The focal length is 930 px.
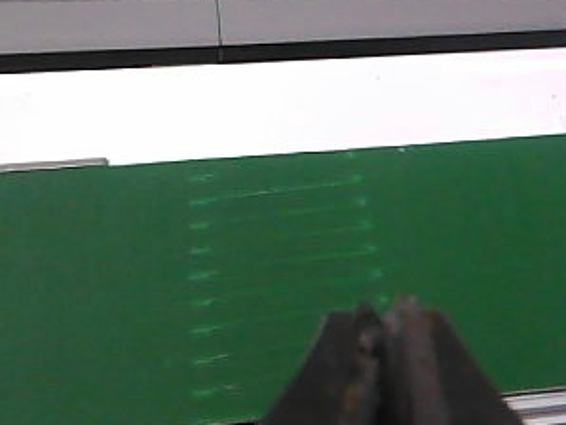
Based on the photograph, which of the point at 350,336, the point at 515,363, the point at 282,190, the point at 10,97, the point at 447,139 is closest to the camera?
the point at 350,336

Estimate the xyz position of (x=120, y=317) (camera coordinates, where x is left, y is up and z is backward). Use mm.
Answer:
(64, -41, -382)

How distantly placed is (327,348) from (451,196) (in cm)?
33.0

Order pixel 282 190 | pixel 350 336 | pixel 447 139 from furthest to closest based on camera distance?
pixel 447 139, pixel 282 190, pixel 350 336

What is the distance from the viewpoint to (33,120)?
0.582 metres

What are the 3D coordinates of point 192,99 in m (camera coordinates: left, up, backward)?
(0.057, 0.072, -0.595)

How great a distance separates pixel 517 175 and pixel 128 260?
0.598ft

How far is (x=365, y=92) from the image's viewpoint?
59.8cm

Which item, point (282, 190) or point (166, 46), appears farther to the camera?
point (166, 46)

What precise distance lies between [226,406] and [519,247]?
5.67 inches

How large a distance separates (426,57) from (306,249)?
0.266 meters

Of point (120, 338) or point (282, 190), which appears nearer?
point (120, 338)

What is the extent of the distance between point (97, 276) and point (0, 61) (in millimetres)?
276

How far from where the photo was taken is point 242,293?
0.389 meters

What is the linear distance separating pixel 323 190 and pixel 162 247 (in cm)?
7.8

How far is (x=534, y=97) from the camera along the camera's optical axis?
0.589m

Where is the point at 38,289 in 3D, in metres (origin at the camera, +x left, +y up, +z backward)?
(0.098, -0.031, -0.394)

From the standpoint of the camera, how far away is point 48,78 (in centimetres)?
61.3

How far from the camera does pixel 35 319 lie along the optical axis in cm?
38.3

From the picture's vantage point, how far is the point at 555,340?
0.364 metres

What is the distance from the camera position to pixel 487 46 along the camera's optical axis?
0.635m

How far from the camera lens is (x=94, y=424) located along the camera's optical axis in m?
0.347

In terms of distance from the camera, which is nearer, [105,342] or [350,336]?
[350,336]
